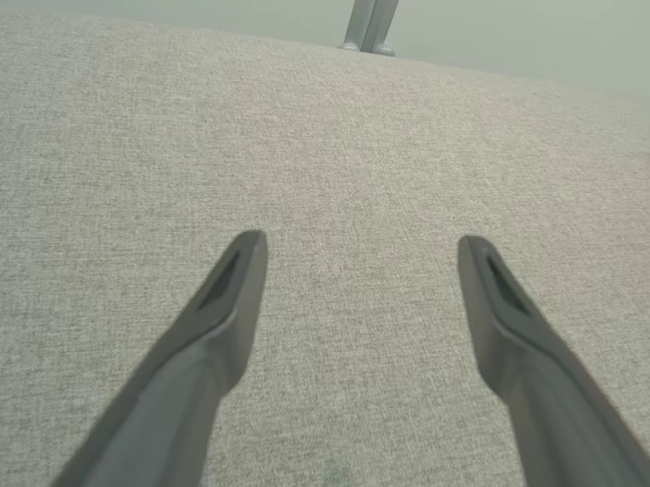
which is deeper the spot at (453, 186) or the spot at (169, 207)
Answer:
The spot at (453, 186)
If you measured straight from the spot at (1, 78) to the spot at (453, 186) with a ruler, what would you get?
Answer:
252 mm
please estimate depth for the spot at (491, 357)
Answer:
87 mm
What's the range from the camera to the spot at (247, 101)?
Answer:
287 mm
Which sits closer to the camera, the spot at (1, 78) or the spot at (80, 269), in this frame?
Answer:
The spot at (80, 269)
Depth reading at the spot at (77, 341)?
Answer:
167 mm
